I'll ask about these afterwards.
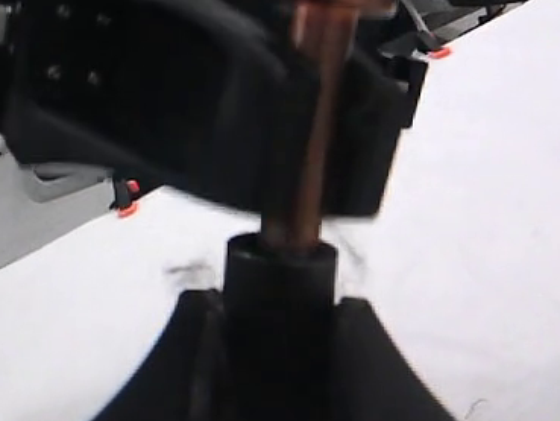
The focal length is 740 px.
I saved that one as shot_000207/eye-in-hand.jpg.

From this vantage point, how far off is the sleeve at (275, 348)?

approx. 10.8 centimetres

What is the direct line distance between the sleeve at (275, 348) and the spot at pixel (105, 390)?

approx. 38.6 centimetres

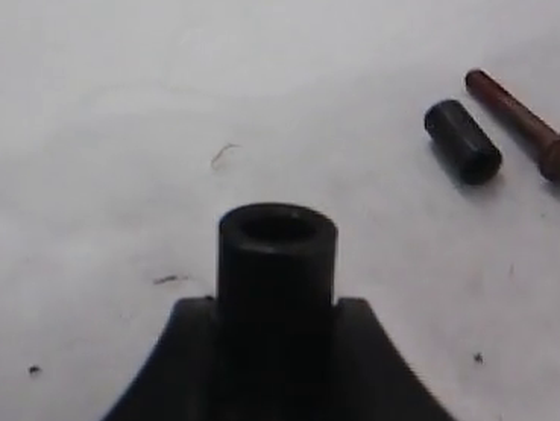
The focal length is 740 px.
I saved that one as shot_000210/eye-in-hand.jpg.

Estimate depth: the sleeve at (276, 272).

approx. 10.6 centimetres

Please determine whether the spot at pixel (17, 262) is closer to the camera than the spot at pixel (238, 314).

nope

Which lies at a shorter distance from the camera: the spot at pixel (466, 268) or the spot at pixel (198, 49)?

the spot at pixel (466, 268)

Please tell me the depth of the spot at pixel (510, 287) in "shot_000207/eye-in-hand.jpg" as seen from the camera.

approx. 41.0 centimetres

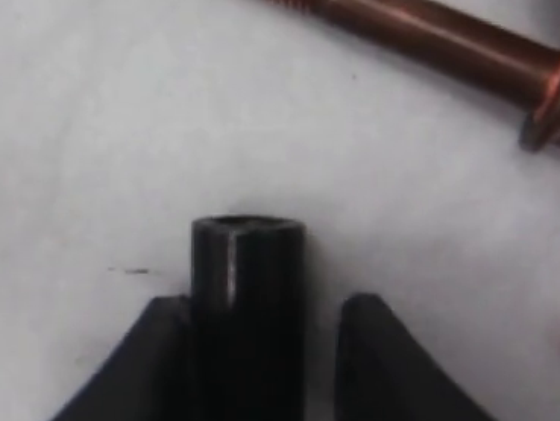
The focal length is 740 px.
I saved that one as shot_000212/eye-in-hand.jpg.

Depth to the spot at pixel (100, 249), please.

approx. 12.5 centimetres

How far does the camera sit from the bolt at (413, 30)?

approx. 10.7 centimetres

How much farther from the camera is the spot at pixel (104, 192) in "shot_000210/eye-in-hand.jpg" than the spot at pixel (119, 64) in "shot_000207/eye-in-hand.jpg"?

19.9 centimetres

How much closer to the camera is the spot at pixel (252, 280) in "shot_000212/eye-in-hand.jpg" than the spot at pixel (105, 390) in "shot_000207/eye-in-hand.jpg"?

36.5 centimetres

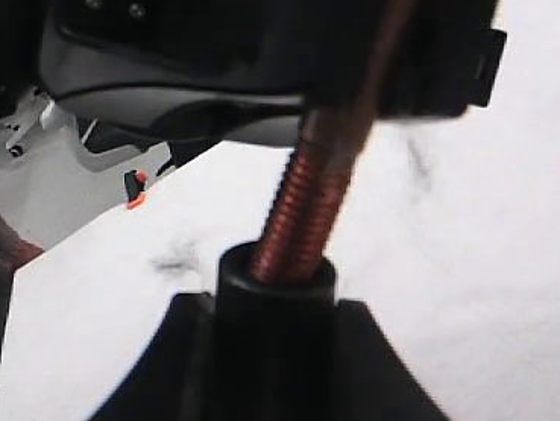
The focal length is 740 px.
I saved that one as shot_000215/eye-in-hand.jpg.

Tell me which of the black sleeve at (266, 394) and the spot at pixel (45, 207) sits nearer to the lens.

the black sleeve at (266, 394)

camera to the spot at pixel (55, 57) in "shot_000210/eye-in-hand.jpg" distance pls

approx. 42.7 centimetres

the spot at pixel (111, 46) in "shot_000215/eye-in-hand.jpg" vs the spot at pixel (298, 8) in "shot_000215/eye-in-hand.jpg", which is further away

the spot at pixel (111, 46) in "shot_000215/eye-in-hand.jpg"

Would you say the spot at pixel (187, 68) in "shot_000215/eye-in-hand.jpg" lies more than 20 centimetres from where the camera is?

nope

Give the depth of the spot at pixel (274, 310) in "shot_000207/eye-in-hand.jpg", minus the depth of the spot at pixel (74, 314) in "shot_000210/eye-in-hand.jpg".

-17.9 centimetres

